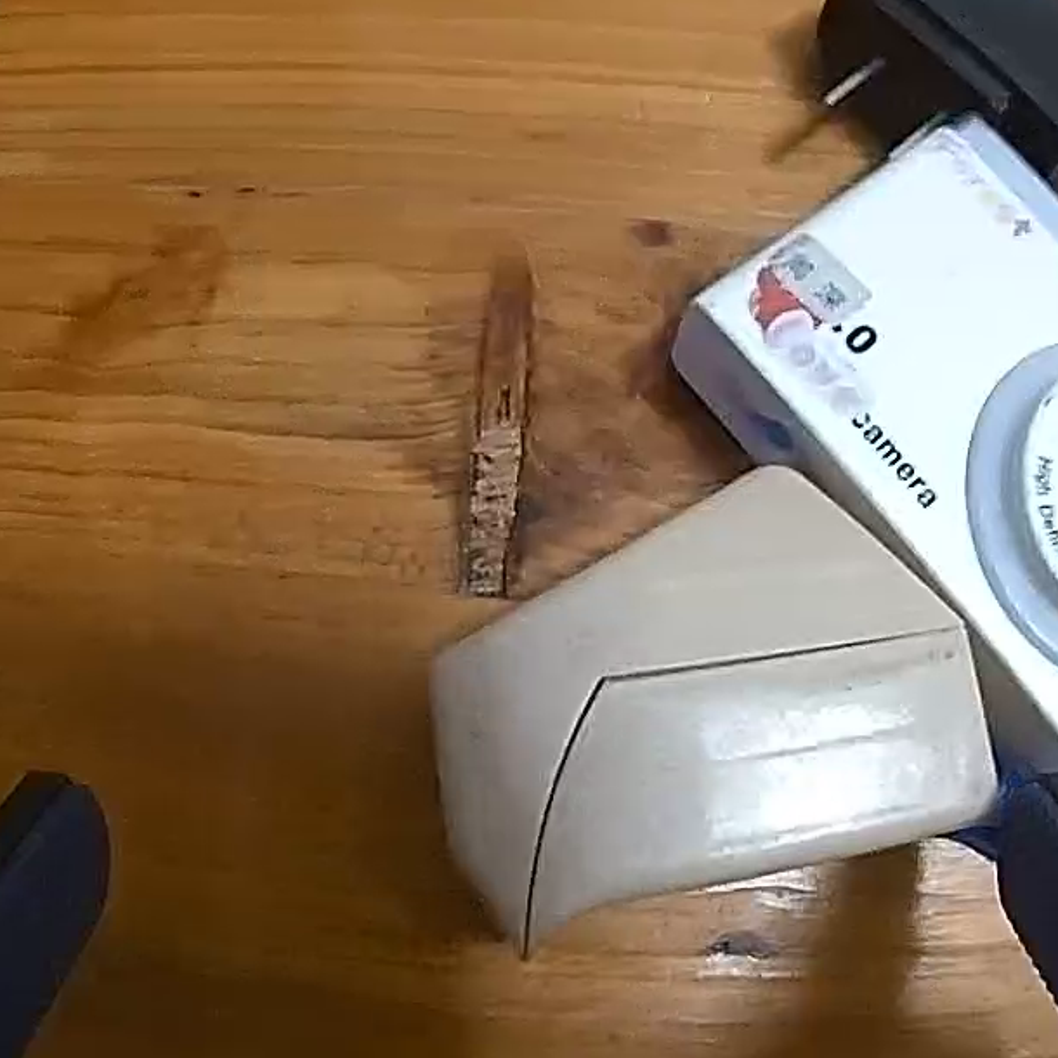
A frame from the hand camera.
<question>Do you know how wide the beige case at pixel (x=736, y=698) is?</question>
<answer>0.037 metres</answer>
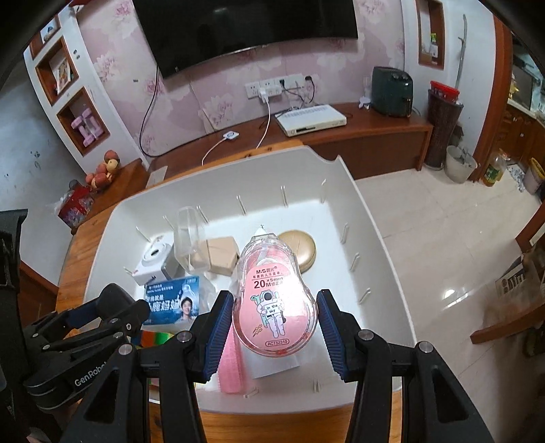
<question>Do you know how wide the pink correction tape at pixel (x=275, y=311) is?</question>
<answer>0.042 metres</answer>
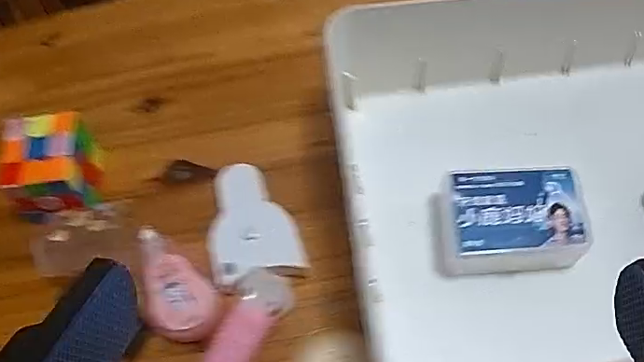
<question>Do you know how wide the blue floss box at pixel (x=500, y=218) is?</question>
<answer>0.061 metres</answer>
